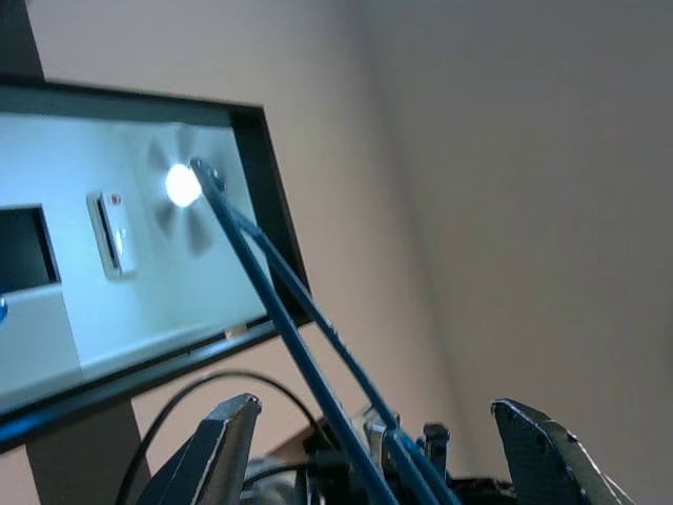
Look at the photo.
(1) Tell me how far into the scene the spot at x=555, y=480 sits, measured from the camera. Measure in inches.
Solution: 3.1 in
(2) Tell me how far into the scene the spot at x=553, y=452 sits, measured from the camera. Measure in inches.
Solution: 3.2 in
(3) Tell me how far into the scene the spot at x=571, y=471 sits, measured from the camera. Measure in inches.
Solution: 2.9 in
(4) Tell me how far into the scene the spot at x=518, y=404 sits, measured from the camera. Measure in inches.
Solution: 3.9 in
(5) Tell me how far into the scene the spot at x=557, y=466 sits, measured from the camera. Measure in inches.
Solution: 3.1 in
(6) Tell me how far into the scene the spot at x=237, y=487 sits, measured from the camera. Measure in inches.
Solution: 3.5 in
